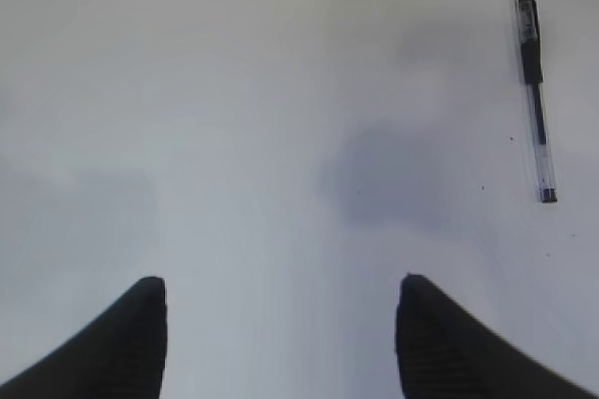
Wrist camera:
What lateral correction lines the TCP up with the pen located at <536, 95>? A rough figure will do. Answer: Best guess: 18 centimetres right.
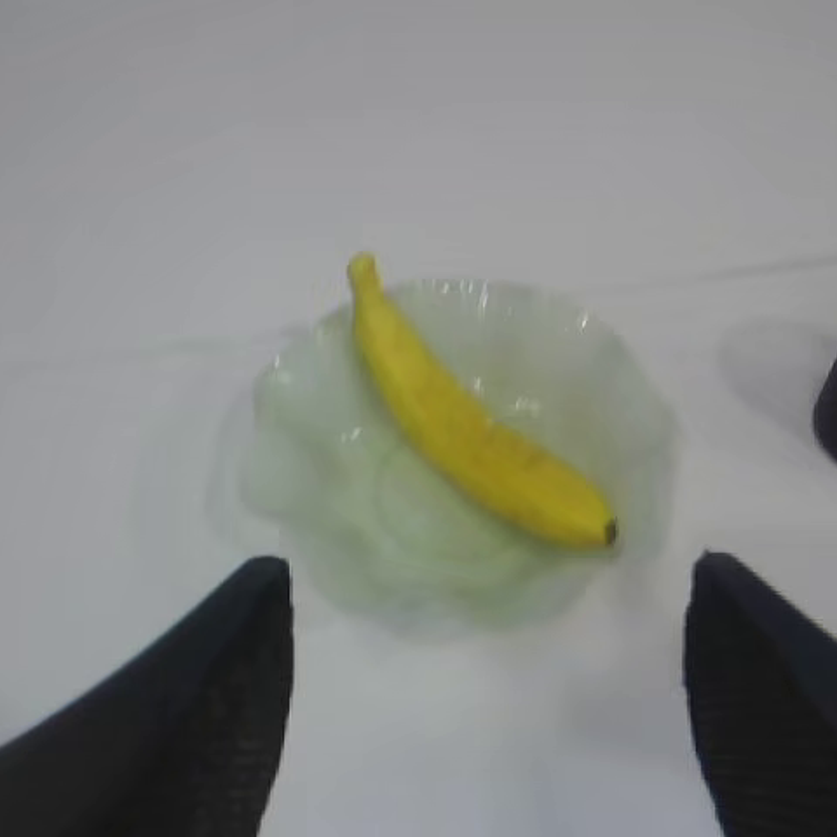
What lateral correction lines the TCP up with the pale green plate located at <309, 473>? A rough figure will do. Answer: Best guess: 9 centimetres left.
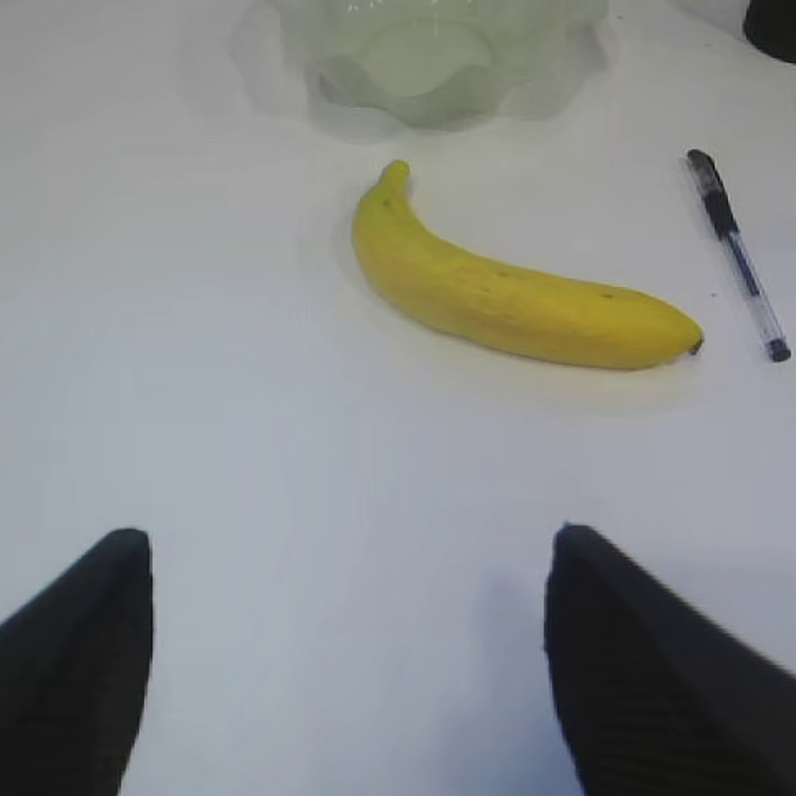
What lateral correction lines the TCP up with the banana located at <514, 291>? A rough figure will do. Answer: Best guess: 8 centimetres right.
